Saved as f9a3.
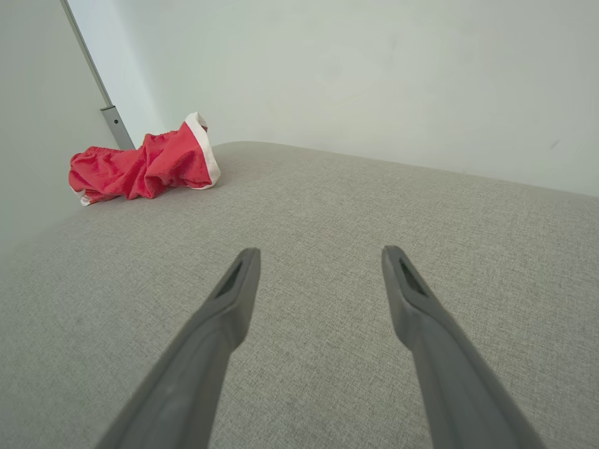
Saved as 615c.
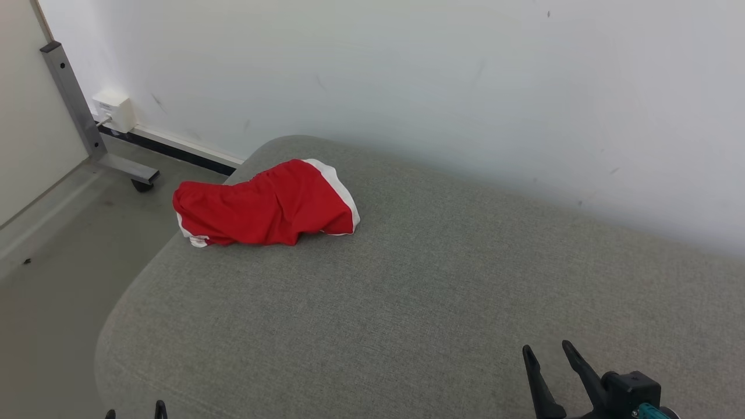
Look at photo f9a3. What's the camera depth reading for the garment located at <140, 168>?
About 44.6 cm.

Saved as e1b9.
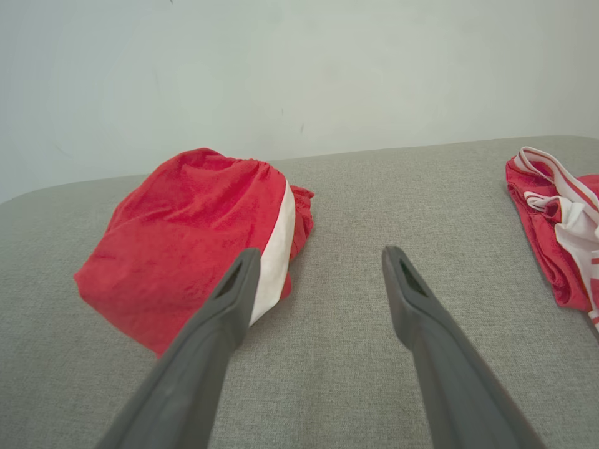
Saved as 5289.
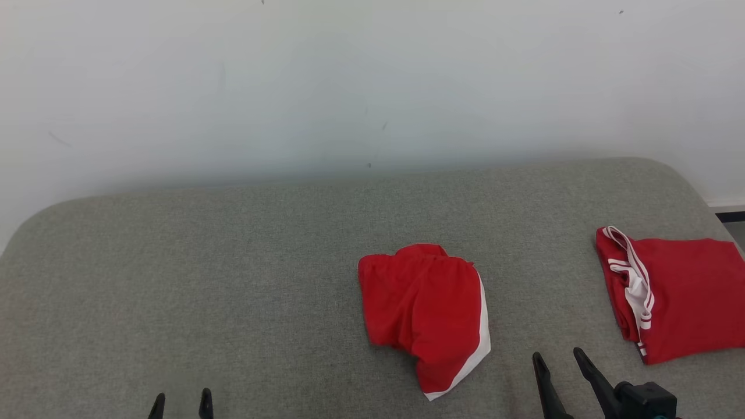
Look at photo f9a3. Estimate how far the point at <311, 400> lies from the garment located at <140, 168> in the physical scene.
Around 39.8 cm.

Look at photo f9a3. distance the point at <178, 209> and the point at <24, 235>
Roughly 82.9 cm.

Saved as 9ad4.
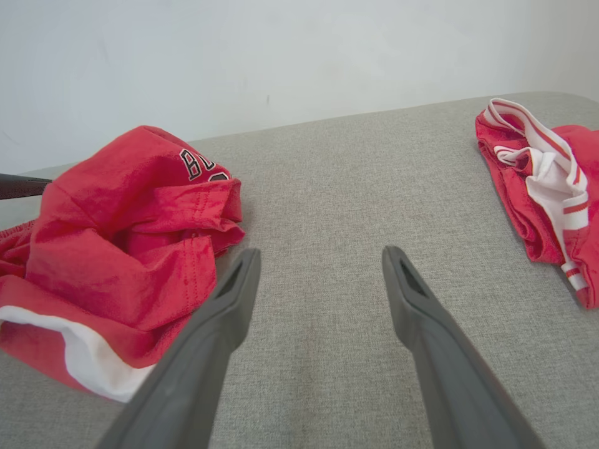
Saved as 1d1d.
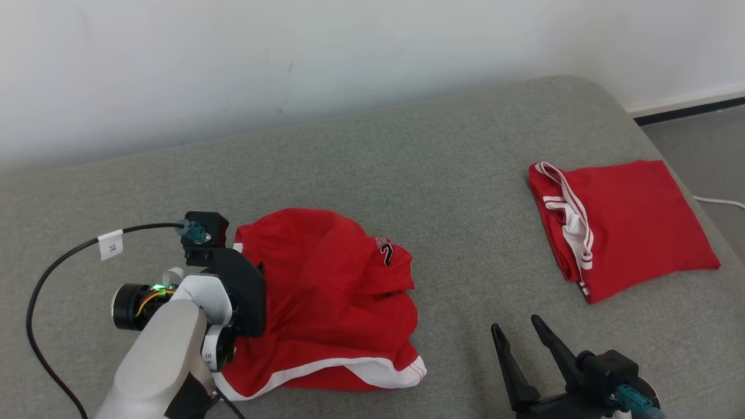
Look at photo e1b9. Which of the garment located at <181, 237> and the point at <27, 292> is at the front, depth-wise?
Should be the garment located at <181, 237>.

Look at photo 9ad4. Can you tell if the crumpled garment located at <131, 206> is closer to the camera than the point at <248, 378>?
Nope.

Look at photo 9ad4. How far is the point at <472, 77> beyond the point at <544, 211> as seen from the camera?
It's 34.1 cm farther away.

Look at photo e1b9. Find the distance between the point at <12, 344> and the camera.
Estimated at 25.4 cm.

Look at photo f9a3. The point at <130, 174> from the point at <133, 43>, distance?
I'd say 78.4 cm.

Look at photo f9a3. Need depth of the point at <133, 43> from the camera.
Close to 99.6 cm.

